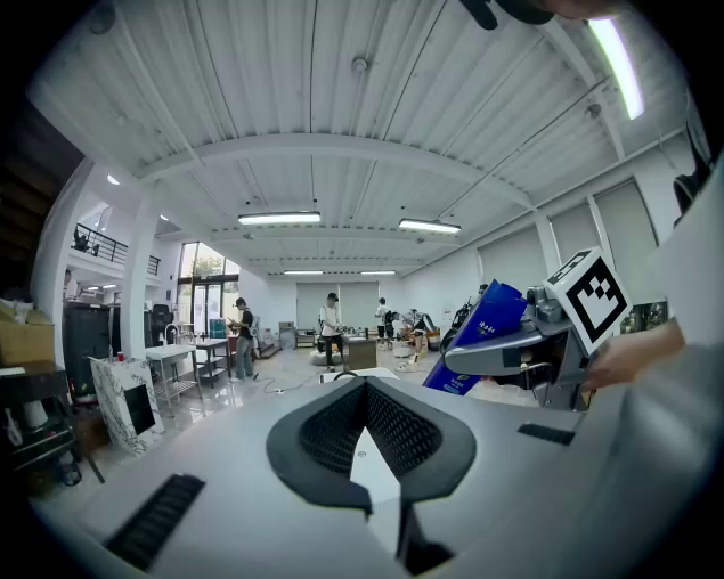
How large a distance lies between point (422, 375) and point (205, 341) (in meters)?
4.147

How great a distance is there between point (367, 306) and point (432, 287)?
2.145m

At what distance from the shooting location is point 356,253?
4780 millimetres

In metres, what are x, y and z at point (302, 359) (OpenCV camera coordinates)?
(-1.616, 1.910, 4.366)

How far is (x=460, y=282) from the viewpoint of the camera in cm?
415.3

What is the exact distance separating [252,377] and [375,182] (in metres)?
4.008

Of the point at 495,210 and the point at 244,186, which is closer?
the point at 244,186

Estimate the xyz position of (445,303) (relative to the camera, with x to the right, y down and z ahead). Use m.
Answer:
(2.353, 0.402, 4.585)

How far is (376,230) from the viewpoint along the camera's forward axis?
134.07 inches

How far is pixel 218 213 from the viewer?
2.283m

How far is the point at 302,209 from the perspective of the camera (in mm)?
2598

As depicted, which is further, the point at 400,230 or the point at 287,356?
the point at 287,356

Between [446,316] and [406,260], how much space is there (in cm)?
207.5

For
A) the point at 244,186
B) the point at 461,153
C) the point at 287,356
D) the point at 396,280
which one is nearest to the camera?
the point at 461,153

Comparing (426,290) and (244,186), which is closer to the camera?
(244,186)

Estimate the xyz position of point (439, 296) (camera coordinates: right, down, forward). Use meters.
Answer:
(2.272, 0.215, 4.798)

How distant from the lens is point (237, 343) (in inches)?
111.72

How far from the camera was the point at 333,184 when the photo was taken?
2.102 m

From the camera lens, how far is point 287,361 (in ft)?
13.571

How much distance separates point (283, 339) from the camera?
5695 mm

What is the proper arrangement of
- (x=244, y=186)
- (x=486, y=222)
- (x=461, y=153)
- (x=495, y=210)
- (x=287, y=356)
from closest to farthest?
(x=461, y=153) → (x=244, y=186) → (x=495, y=210) → (x=486, y=222) → (x=287, y=356)

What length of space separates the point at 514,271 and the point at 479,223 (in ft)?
4.162

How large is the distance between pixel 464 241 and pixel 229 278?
25.465 feet
